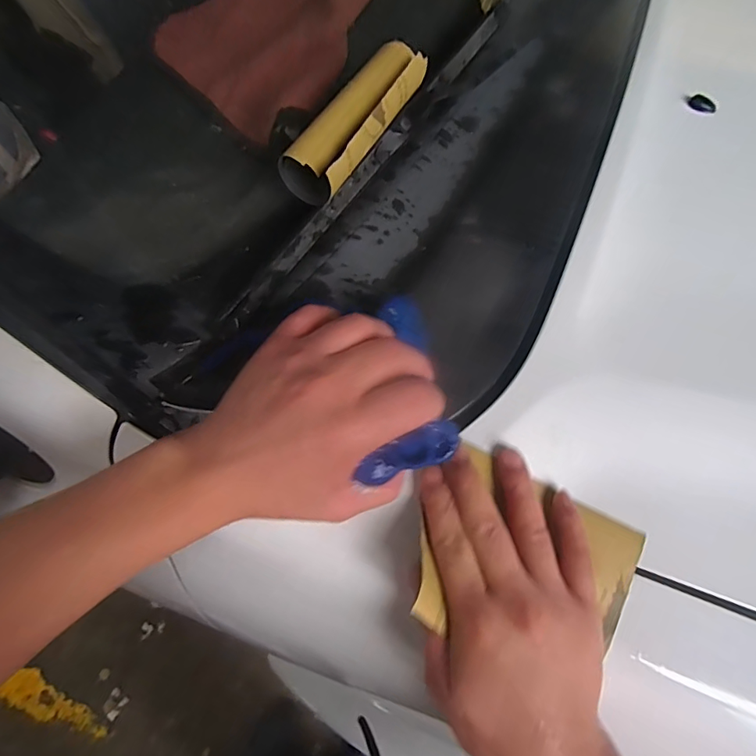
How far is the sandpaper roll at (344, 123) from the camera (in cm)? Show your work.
Opposite edges: (420, 52), (295, 197)
True size ≈ 14.2 cm
Size in the image = √((420 − 295)² + (197 − 52)²) = 191 px
Focal length ≈ 470 px
Distance = focal length × true size ÷ size in the image = 470 × 14.2 ÷ 191 = 34.9 cm
